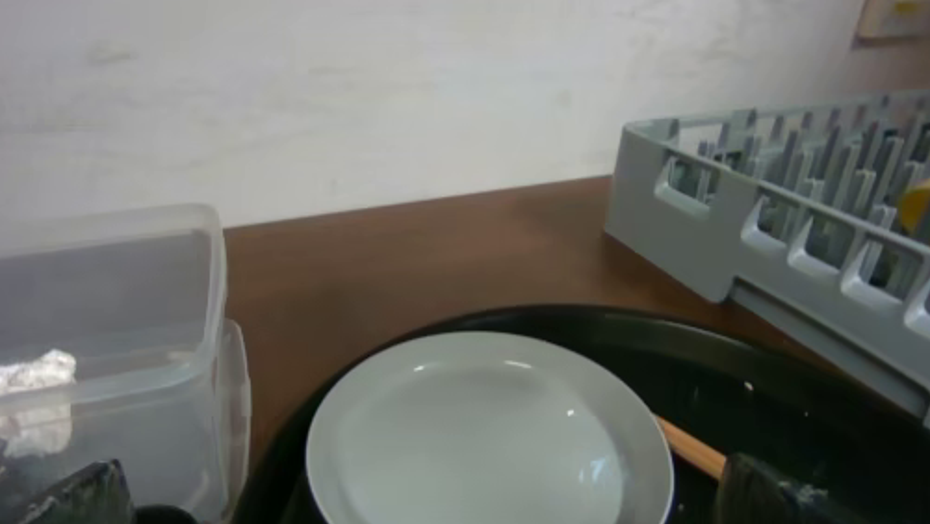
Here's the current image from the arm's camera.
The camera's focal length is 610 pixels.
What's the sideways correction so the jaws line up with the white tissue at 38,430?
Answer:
Left 14.8 cm.
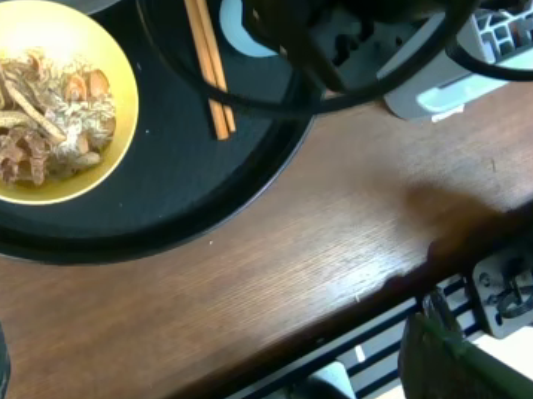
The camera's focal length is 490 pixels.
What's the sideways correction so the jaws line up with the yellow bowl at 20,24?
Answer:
Left 11.6 cm.
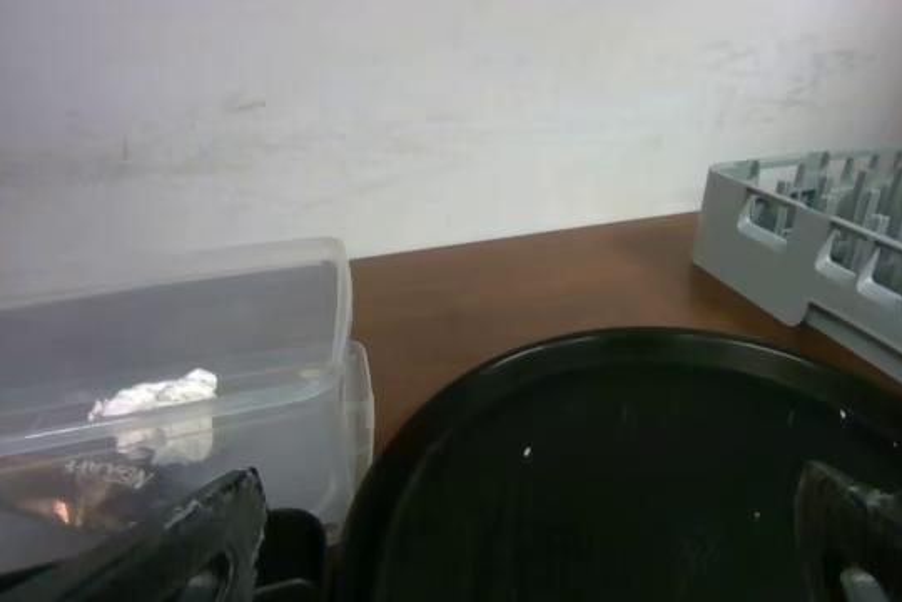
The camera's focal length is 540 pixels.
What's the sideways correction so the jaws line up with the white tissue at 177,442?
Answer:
Left 15.0 cm.
